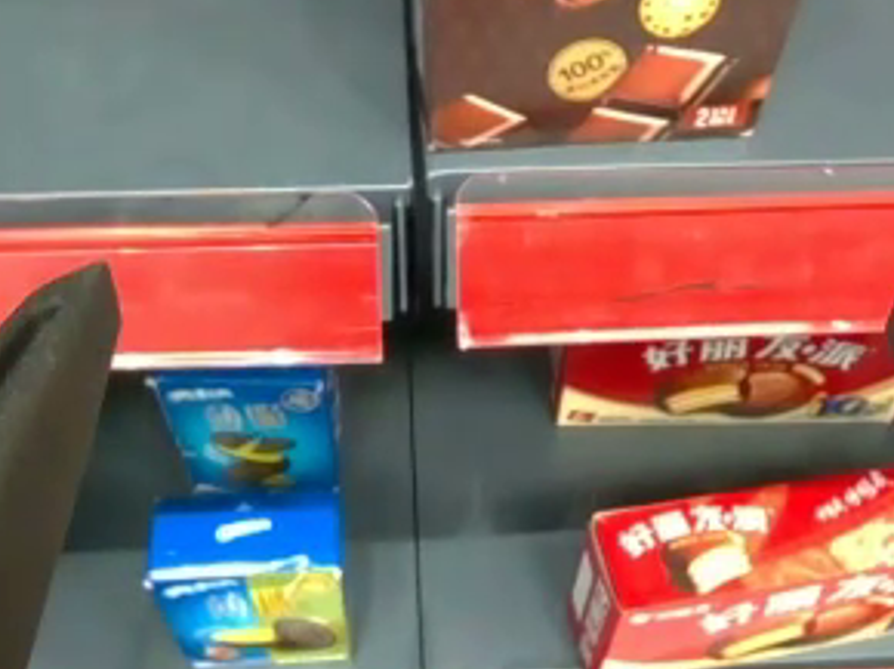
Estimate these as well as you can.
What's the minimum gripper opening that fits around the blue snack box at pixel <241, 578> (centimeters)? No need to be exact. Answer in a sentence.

The width across the blue snack box at pixel <241, 578> works out to 10 cm.

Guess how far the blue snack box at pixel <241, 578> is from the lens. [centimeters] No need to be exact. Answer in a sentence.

The photo places the blue snack box at pixel <241, 578> at a depth of 49 cm.

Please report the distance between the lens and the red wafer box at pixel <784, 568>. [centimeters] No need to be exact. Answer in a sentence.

The distance between the lens and the red wafer box at pixel <784, 568> is 50 cm.

